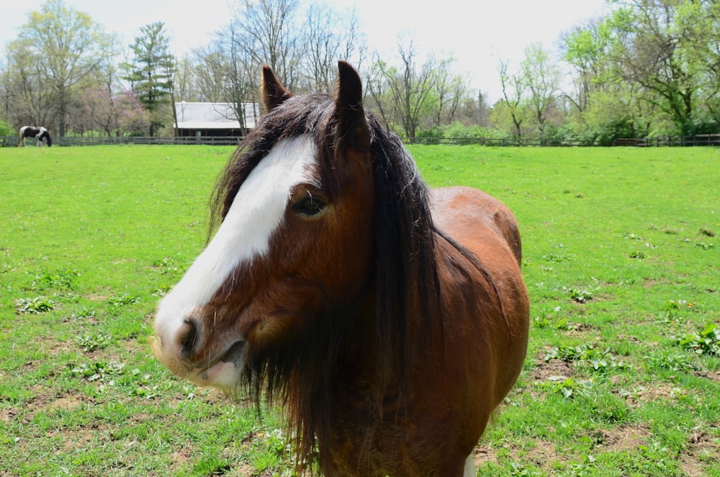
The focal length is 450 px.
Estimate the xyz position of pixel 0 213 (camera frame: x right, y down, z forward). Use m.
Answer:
(-11.15, -0.77, 14.01)

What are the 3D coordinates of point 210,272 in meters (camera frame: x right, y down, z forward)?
(-0.50, 0.11, 1.51)

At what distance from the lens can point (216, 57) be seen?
3997 cm

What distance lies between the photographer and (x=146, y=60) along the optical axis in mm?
54438

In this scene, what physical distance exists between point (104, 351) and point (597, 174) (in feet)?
73.0

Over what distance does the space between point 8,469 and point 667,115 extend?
2084 inches

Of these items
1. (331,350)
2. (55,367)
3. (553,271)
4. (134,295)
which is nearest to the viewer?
(331,350)

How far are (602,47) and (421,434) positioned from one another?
62423 millimetres

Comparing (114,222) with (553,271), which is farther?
(114,222)

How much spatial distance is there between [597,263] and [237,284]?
10.2 metres

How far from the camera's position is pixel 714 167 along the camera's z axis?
2253 cm

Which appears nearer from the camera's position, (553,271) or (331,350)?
(331,350)

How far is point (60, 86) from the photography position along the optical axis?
51.0 metres

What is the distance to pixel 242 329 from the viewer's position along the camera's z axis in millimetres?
1521

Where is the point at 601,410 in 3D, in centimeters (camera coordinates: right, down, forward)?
(237, 169, 443)

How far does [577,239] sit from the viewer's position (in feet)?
39.6

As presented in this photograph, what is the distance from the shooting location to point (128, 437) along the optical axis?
4.09m

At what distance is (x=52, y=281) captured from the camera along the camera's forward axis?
326 inches

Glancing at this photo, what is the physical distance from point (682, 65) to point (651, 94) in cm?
419

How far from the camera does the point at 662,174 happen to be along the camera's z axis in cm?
2145

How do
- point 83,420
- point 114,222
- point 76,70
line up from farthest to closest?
point 76,70
point 114,222
point 83,420

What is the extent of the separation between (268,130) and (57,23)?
202 feet

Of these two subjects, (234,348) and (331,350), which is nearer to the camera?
(234,348)
